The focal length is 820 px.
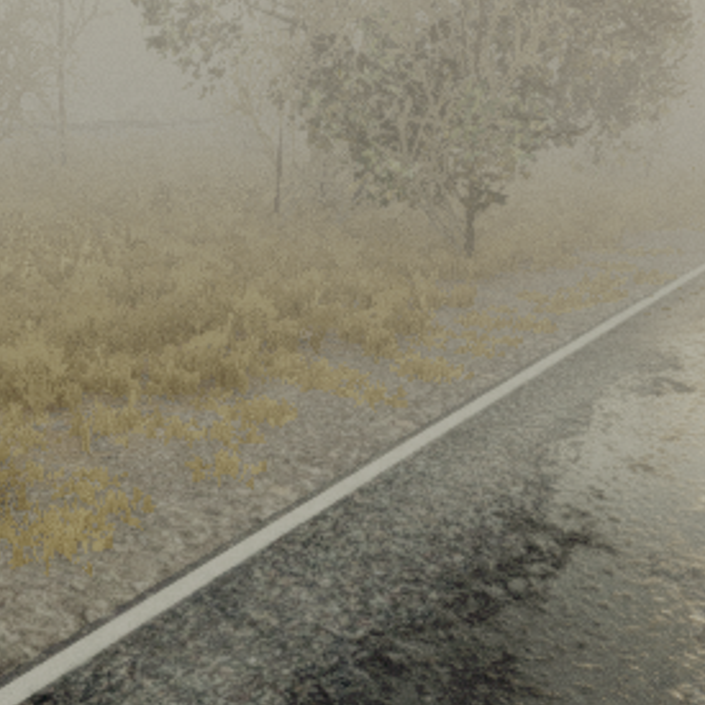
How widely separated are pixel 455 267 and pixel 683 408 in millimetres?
6661

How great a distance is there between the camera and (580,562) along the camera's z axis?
5551 mm

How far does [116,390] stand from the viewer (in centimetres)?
801

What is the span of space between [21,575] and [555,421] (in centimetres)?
513

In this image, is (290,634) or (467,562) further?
(467,562)

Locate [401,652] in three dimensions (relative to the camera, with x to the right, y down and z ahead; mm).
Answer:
(245, 1609, 4377)

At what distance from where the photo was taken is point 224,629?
4383 mm

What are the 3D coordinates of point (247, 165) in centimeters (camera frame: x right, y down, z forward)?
(-370, -613, 2820)

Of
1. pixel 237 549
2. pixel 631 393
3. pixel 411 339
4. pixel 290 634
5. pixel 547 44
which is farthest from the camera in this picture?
pixel 547 44

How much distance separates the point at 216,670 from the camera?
13.2 ft

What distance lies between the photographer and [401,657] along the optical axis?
4.33 m

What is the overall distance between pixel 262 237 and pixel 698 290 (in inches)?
296

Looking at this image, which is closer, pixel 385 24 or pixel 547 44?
pixel 385 24

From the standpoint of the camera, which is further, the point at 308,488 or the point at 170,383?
the point at 170,383

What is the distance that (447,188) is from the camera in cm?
1579

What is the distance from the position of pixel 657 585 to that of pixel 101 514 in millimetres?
3625

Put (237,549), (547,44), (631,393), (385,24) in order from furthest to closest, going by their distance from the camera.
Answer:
1. (547,44)
2. (385,24)
3. (631,393)
4. (237,549)

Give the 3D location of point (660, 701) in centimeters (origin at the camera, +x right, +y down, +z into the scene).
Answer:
(147, 173, 427)

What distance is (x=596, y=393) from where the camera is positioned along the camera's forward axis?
9.02m

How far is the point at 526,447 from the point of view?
743 cm

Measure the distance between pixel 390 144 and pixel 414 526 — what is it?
11.5m

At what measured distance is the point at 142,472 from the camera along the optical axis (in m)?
6.50
